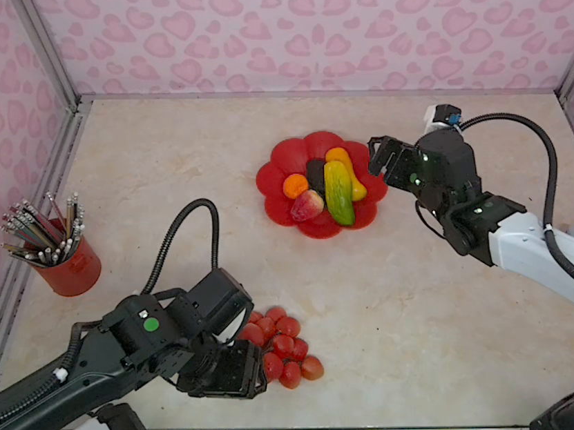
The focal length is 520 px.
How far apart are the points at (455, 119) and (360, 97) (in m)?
0.481
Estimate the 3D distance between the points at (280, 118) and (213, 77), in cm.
19.3
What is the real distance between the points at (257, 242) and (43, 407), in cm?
55.3
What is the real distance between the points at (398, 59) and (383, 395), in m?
0.712
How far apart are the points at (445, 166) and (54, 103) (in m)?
0.943
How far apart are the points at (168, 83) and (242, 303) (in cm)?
74.9
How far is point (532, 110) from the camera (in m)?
1.215
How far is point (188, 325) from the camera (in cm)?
58.6
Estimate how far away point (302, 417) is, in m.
0.797
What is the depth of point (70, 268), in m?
0.858
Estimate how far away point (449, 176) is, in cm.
66.1
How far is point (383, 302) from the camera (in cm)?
90.9
